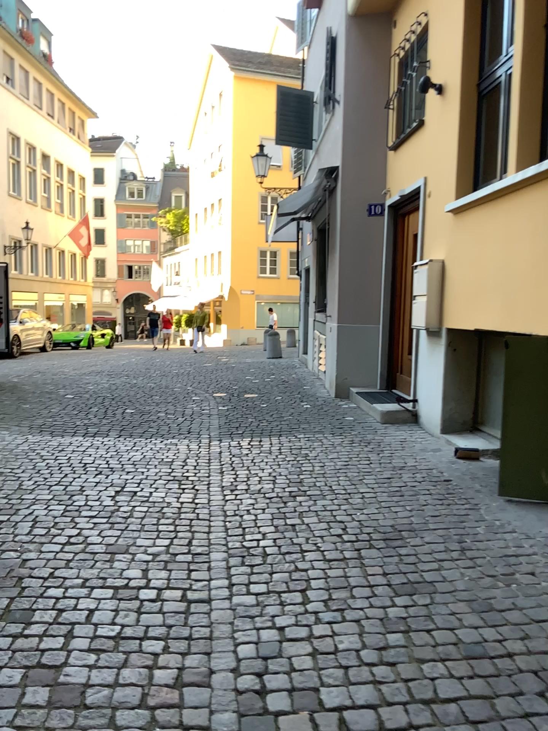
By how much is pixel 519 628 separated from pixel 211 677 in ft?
3.95

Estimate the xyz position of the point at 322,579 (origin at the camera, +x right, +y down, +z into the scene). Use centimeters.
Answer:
(23, 103, 280)

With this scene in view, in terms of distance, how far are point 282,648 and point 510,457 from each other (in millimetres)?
2232

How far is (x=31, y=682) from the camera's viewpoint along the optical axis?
199 centimetres

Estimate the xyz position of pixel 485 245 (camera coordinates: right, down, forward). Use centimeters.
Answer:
(158, -83, 452)

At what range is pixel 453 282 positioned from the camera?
490cm

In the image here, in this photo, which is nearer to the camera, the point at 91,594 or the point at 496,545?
the point at 91,594

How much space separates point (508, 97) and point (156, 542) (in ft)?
12.2

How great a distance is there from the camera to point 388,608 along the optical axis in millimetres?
2521

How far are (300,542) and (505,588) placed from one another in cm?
105

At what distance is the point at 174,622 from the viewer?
2410 millimetres

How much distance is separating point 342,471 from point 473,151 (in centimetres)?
262

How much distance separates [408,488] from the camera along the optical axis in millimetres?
4137

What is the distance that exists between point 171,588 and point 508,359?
2498 mm

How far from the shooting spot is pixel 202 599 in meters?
2.61

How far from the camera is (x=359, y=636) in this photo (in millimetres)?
2314

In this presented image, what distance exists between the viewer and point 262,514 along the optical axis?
3.69m

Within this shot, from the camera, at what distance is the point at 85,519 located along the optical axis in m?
3.46

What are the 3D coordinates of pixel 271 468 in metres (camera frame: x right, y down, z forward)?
(-0.01, 0.86, 4.73)
